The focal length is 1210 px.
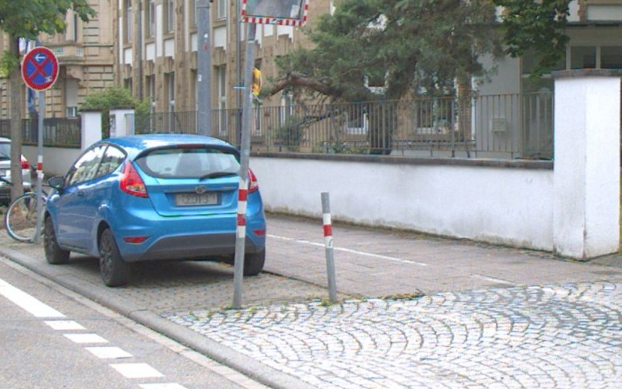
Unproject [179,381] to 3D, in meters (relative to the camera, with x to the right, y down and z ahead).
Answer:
(-0.83, 1.13, 7.78)

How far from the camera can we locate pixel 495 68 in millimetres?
25926

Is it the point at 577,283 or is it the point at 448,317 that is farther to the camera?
the point at 577,283

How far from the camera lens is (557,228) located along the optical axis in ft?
43.1

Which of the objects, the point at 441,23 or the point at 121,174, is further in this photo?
the point at 441,23

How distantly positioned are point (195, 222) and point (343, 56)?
49.7ft

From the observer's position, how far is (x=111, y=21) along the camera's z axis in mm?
61380

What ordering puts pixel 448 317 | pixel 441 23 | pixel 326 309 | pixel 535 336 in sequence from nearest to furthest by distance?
pixel 535 336, pixel 448 317, pixel 326 309, pixel 441 23

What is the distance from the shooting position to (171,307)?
10.8 metres

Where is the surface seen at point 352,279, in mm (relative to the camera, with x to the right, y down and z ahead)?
(405, 794, 11912)

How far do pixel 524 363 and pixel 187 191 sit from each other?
4.86 meters

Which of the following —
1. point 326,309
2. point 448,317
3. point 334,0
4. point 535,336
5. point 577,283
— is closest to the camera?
point 535,336

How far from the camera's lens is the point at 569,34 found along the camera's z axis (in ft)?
103

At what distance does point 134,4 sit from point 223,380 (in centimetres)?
4261

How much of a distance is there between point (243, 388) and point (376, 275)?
4751mm

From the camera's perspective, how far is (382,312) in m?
10.00

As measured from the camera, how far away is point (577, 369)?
7863 millimetres

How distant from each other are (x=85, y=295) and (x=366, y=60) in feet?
51.0

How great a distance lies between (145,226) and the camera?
11963 mm

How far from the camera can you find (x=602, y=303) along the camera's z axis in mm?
10058

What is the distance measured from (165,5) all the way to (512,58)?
60.6 feet

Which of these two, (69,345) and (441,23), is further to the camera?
(441,23)

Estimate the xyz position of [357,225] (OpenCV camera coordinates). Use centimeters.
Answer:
(68, 43, 1767)
